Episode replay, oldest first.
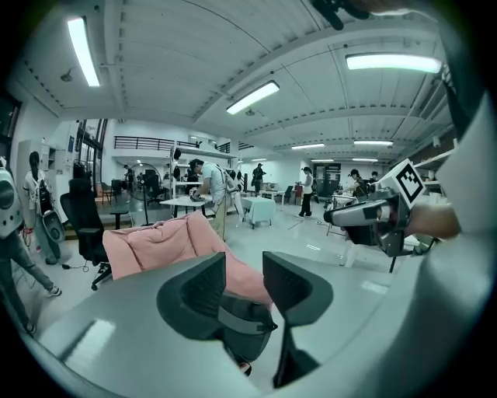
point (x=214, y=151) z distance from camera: 10 ft
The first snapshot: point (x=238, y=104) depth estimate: 6 ft
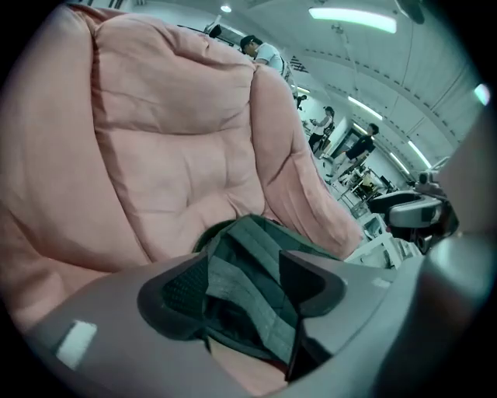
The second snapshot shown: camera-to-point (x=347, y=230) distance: 1 ft
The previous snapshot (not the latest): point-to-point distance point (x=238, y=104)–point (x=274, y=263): 8 ft
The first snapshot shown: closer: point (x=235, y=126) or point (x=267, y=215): Point (x=267, y=215)
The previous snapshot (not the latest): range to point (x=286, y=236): 7 ft
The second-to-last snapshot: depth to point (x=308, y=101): 6 ft
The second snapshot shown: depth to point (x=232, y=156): 1 ft
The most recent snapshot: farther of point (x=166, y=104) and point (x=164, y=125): Point (x=164, y=125)
